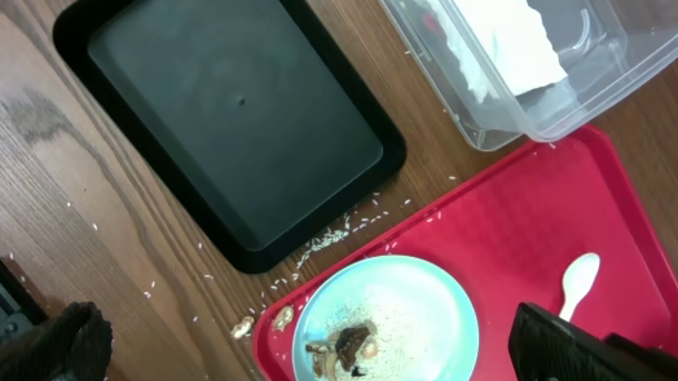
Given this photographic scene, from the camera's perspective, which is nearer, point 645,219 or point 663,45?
point 663,45

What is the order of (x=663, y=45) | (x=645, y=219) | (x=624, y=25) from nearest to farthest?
1. (x=663, y=45)
2. (x=624, y=25)
3. (x=645, y=219)

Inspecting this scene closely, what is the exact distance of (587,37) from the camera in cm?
42.3

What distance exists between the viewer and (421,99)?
1.347 feet

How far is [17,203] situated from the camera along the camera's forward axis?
362mm

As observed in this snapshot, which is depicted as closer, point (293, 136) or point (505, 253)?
point (293, 136)

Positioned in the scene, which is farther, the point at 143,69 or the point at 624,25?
the point at 624,25

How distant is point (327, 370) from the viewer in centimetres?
42.4

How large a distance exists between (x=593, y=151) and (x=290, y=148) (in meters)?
0.311

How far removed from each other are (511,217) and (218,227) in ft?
0.964

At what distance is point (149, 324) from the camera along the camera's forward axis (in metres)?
0.397

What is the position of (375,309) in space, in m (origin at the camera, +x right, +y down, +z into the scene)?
(0.036, 0.119, 0.427)

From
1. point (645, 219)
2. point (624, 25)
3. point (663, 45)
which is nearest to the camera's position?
point (663, 45)

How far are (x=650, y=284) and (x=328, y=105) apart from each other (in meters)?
0.402

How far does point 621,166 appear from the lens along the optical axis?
0.438m

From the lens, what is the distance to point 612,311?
0.477 m

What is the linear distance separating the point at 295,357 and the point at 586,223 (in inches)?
13.05

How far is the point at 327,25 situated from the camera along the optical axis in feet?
1.266

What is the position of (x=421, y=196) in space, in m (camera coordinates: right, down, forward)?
(0.080, 0.006, 0.424)

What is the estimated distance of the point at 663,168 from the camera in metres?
0.465

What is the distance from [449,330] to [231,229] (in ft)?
0.805

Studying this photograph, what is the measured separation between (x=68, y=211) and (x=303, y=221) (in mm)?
218

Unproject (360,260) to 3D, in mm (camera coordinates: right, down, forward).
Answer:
(20, 69, 421)
